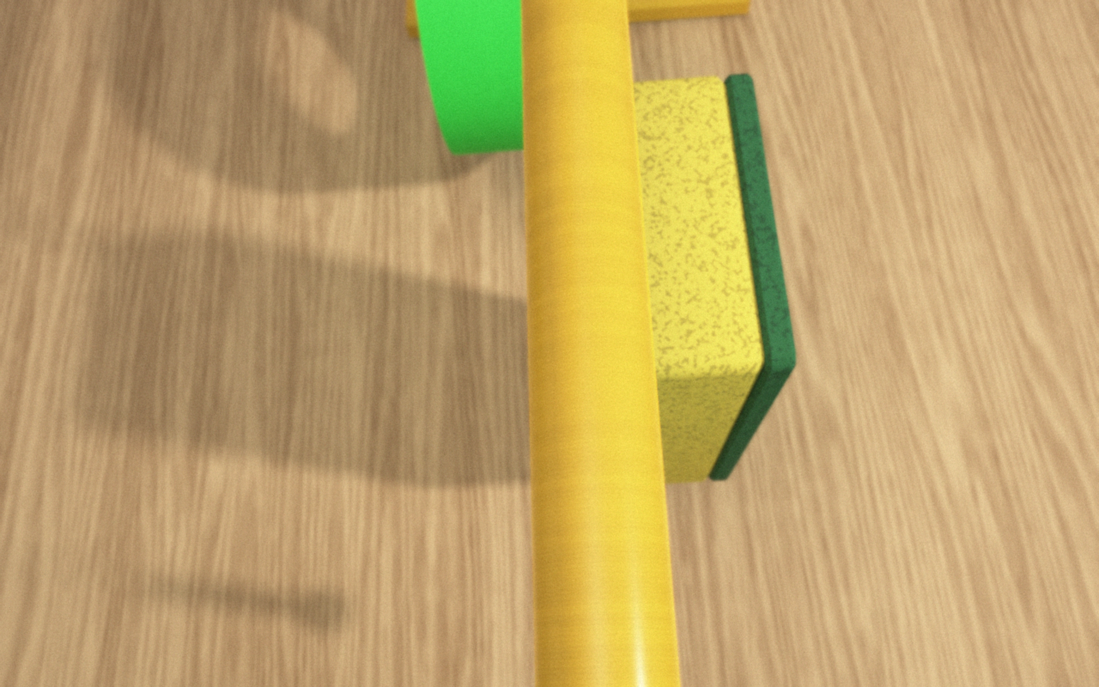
What's the front-to-back distance from the sponge @ column 710, row 270 to the spot at column 307, row 683, relative to the camera? A rough figure will do.
around 13 centimeters
Of the spot at column 329, row 67 and the spot at column 702, row 227, which has the smaller depth?
the spot at column 702, row 227
Can you see whether the spot at column 183, row 643 or the spot at column 429, row 3 is farther from the camera?
the spot at column 183, row 643
Range to the spot at column 417, row 12? A rough figure will do.
around 26 centimeters
Say how far the spot at column 429, row 3 is from the sponge @ column 710, row 270. A rough figure will do.
around 14 centimeters
Let me know the depth of the spot at column 655, row 53. A rough figure will do.
around 40 centimeters
Kindly provide the distance between the spot at column 655, row 53 and the spot at column 329, row 67. A rough figure will do.
around 15 centimeters
